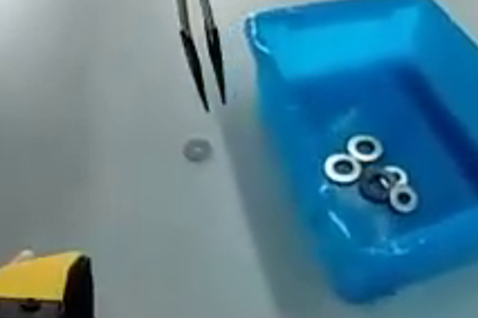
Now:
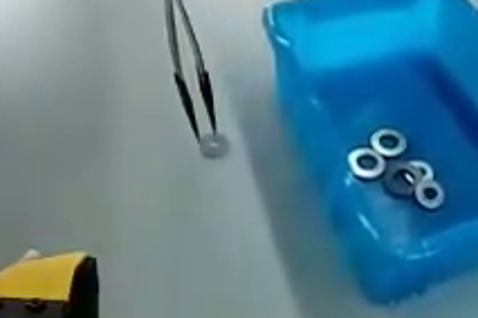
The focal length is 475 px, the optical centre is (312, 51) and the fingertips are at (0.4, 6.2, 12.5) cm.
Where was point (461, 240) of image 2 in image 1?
[433, 242]
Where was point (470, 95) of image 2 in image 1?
[445, 103]
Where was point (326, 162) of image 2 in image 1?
[304, 167]
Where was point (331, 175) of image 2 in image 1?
[308, 180]
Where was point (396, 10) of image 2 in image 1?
[375, 20]
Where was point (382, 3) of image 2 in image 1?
[362, 13]
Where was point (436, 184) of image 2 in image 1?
[410, 189]
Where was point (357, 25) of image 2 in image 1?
[337, 35]
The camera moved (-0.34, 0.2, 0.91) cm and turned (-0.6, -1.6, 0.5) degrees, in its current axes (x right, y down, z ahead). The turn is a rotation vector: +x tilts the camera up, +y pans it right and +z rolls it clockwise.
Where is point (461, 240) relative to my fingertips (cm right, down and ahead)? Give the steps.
In image 1: (433, 242)
Lens distortion: too large to triangulate
Estimated depth ≈ 14.9 cm
Right of the camera ≈ 5.1 cm
Down from the camera ≈ 6.5 cm
Offset = (right, down, depth) - fingertips = (5.1, 6.5, 14.9) - (0.4, 6.2, 12.5) = (4.7, 0.3, 2.4) cm
Between the fingers? no
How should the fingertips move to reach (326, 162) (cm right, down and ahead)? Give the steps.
In image 1: (304, 167)
Lens distortion: small
With the camera's turn undone = (304, 167) rotated by (0.6, 1.6, -0.5) degrees = (318, 162)
Parallax in x = 318 - 326 = -8 px, too small to triangulate
Estimated depth ≈ 20.0 cm
Right of the camera = (x - centre x) * depth / focal length = (326 - 312) * 20.0 / 475 = 0.6 cm
Down from the camera = (y - centre y) * depth / focal length = (162 - 51) * 20.0 / 475 = 4.7 cm
Offset = (right, down, depth) - fingertips = (0.6, 4.7, 20.0) - (0.4, 6.2, 12.5) = (0.2, -1.5, 7.5) cm
Between the fingers? no
